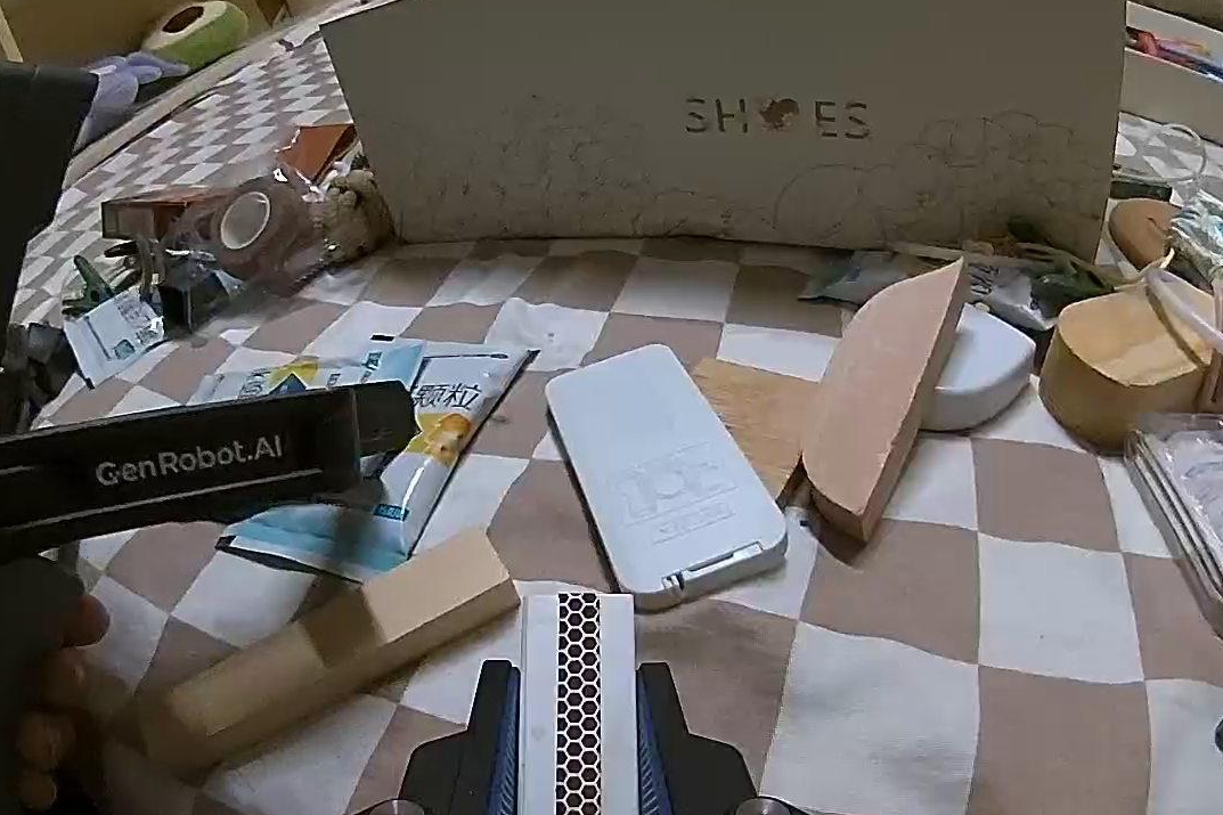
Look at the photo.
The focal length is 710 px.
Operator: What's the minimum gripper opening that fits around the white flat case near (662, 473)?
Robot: 4 cm
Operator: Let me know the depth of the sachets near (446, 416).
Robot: It's roughly 20 cm from the lens.
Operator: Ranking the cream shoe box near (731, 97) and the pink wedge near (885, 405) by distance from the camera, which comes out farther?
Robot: My answer is the cream shoe box.
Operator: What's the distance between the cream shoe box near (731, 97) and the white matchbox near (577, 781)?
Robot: My estimate is 22 cm.
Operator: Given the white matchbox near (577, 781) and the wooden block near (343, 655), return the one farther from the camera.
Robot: the wooden block
